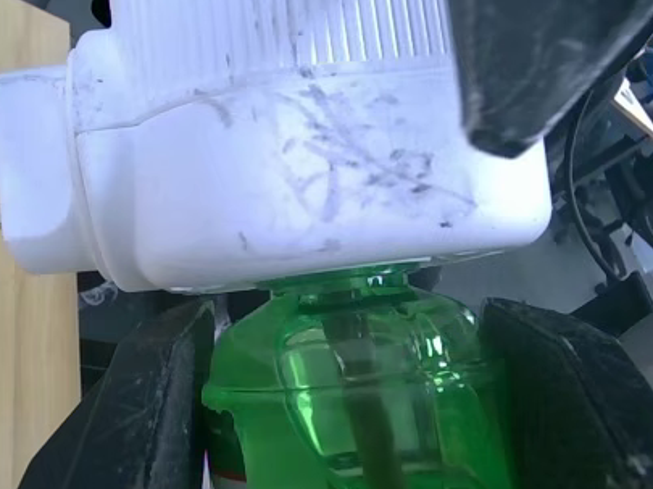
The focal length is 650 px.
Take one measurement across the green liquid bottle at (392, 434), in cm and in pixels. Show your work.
Physical size ≈ 3.7 cm
Edges: (212, 461), (502, 418)
Size in pixels = √((502 - 212)² + (461 - 418)²) = 293 px
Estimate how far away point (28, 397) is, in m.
0.303
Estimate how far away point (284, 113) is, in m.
0.071
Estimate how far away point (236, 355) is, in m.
0.081
